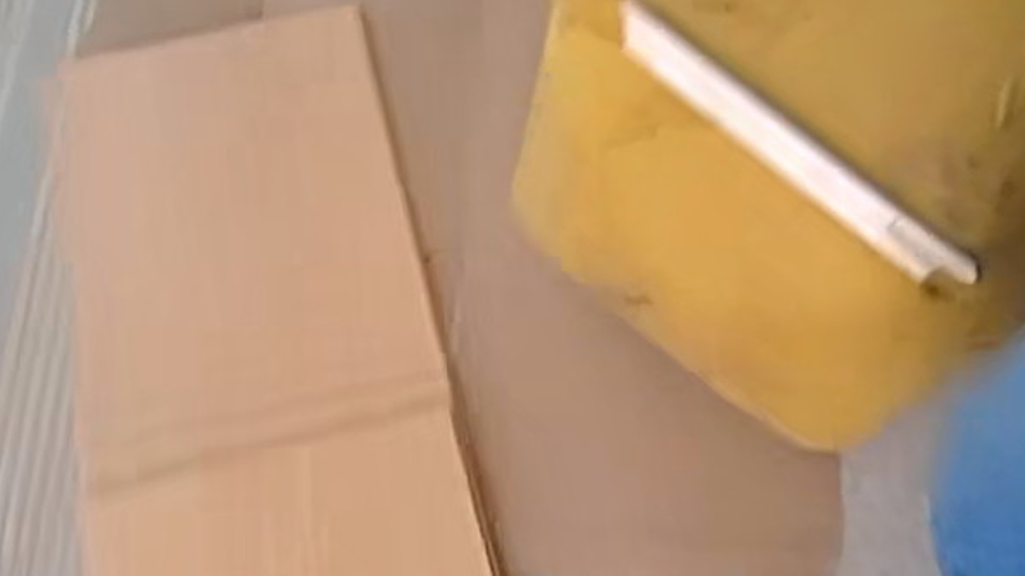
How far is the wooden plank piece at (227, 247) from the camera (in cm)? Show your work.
Opposite edges: (175, 41), (271, 444)
Physical span ≈ 24.1 cm
Apparent span = √((271 − 175)² + (444 − 41)²) = 414 px
Focal length ≈ 1170 px
Distance = focal length × physical span / apparent span = 1170 × 24.1 / 414 = 68.1 cm
